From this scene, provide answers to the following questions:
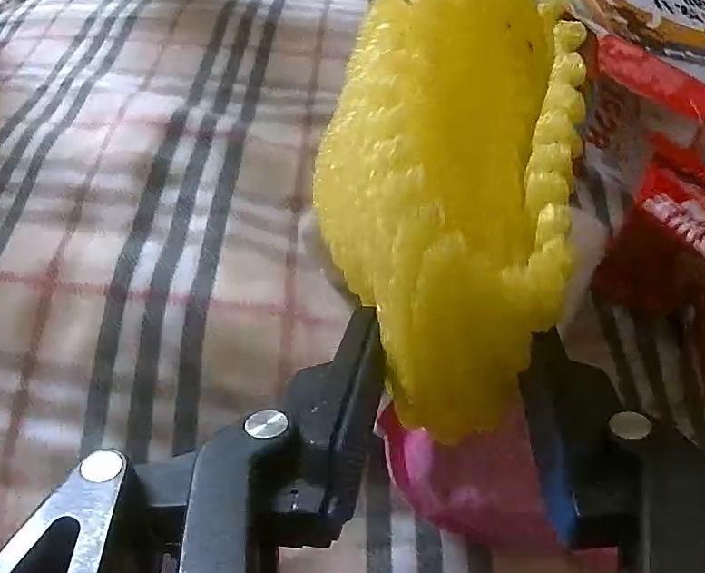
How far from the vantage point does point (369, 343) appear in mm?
103

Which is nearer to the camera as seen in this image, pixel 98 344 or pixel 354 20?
pixel 98 344

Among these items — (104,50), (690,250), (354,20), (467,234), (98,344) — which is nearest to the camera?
(467,234)

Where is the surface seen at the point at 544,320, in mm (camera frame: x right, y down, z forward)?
(32, 6, 91)

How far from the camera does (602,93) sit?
196 millimetres

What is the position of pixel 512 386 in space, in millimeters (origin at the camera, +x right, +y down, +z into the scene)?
(28, 19, 99)

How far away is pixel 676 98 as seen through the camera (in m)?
0.178

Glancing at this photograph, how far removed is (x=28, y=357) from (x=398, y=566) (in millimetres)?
120

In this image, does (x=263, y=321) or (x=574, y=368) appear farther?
(x=263, y=321)

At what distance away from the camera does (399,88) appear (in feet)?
0.301

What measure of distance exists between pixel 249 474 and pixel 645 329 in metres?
0.152

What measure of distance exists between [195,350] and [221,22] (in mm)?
191

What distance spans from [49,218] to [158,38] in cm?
12.9

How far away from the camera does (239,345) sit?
157 mm

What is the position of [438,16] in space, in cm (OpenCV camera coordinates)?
(1.5, -4.9, 9.2)

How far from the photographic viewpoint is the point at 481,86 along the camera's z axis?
93mm

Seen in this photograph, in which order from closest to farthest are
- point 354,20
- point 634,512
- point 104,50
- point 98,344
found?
point 634,512 → point 98,344 → point 104,50 → point 354,20

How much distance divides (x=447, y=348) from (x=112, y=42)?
9.92 inches

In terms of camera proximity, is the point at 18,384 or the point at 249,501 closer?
the point at 249,501

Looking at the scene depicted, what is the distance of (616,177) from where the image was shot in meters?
0.214

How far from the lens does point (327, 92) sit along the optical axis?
0.788ft

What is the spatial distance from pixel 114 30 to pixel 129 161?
0.117 m

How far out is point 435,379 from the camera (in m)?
0.097
